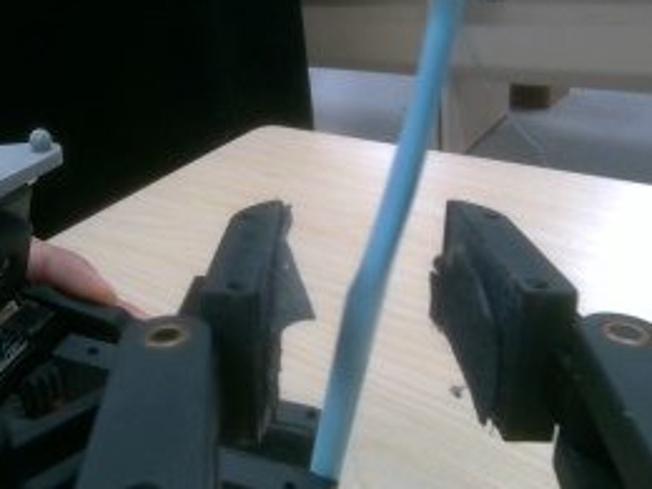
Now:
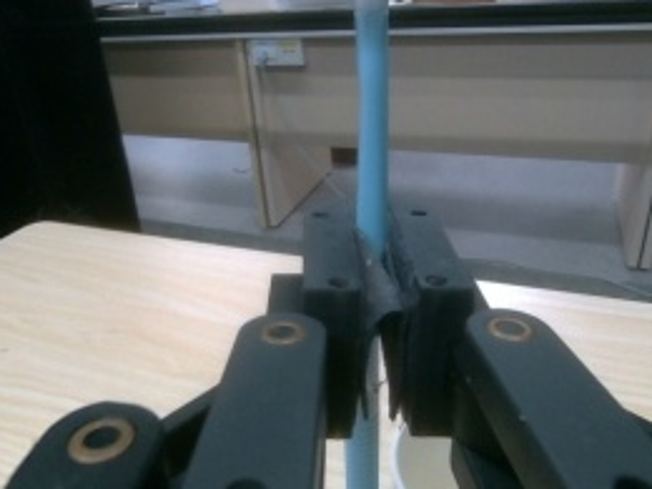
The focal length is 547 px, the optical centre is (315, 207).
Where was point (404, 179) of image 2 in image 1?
[593, 125]
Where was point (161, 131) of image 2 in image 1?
[338, 62]
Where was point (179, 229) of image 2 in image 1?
hidden
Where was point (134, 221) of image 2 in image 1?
hidden
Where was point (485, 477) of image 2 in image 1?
on the gripper
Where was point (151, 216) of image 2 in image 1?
hidden
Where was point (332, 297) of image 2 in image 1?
on the gripper
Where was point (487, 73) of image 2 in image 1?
out of view
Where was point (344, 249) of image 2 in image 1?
on the gripper
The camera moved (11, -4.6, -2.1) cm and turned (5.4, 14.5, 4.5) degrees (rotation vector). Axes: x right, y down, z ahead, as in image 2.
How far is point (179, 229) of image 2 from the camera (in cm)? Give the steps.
Same point in image 1: hidden, so can't triangulate
Depth by eye ~ 206.0 cm
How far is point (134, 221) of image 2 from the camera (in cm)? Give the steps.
Same point in image 1: hidden, so can't triangulate
Depth by eye ~ 165.3 cm
